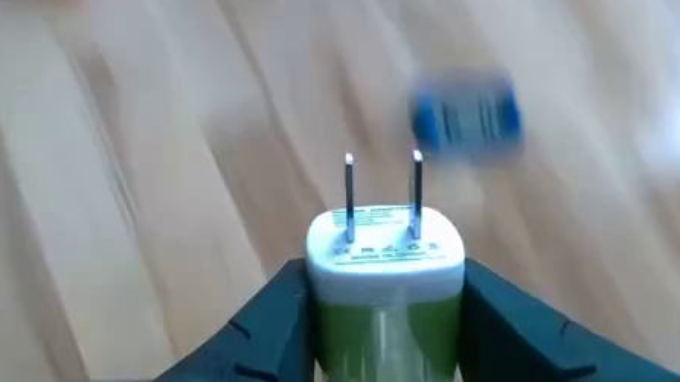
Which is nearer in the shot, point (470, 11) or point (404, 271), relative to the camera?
point (404, 271)

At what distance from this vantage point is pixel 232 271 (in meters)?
0.242

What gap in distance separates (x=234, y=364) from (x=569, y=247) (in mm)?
275

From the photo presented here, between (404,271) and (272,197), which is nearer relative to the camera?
(404,271)

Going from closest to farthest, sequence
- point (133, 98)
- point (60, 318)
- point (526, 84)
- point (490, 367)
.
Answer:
point (490, 367) < point (60, 318) < point (133, 98) < point (526, 84)

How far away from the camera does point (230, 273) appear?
24.2 centimetres

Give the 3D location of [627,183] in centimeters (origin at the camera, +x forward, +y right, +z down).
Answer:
(31.6, 18.6, -0.5)

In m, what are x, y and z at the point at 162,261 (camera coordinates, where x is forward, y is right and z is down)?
(0.235, -0.085, 0.034)

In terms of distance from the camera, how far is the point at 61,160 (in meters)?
0.237

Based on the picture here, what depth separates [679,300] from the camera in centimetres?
30.1

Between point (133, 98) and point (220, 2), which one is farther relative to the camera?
point (220, 2)

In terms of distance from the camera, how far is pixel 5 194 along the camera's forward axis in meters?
0.227

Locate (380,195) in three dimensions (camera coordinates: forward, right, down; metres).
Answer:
(0.272, 0.022, 0.003)

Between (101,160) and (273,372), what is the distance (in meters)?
0.213

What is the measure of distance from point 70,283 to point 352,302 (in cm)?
18.7

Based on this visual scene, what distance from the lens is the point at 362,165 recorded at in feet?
0.900

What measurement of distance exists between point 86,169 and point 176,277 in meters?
0.069

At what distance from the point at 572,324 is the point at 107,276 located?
21.1cm

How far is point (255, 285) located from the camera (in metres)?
0.243

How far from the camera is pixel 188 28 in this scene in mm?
272

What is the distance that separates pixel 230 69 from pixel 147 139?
0.060 meters

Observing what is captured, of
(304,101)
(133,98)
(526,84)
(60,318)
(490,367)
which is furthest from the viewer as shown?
(526,84)

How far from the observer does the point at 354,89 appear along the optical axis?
286mm
